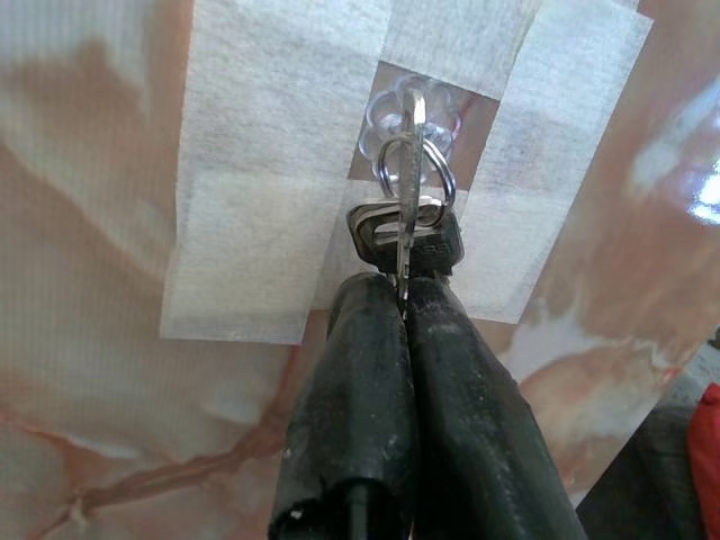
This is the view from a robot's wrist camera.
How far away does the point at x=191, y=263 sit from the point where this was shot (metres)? 0.099 m.
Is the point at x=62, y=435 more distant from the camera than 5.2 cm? Yep.
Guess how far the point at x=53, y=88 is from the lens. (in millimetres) 76 mm.
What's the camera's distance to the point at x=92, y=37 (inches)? 2.9 in.
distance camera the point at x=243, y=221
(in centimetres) 9.8 cm.
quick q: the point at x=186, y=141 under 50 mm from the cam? Nope.
